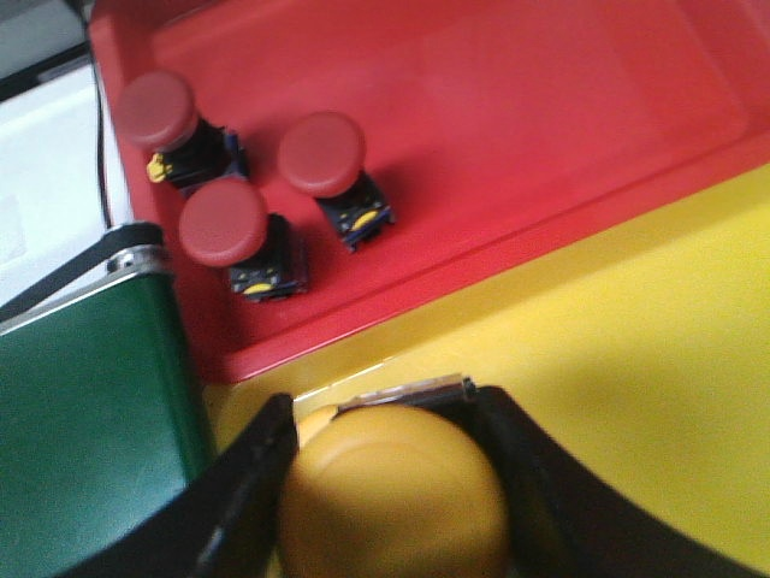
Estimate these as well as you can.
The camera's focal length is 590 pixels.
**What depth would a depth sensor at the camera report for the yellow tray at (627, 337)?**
About 28 centimeters

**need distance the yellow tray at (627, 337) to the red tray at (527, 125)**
About 12 centimeters

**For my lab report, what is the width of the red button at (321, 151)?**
About 4 centimeters

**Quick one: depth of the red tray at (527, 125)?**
About 32 centimeters

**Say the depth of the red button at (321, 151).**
About 25 centimeters

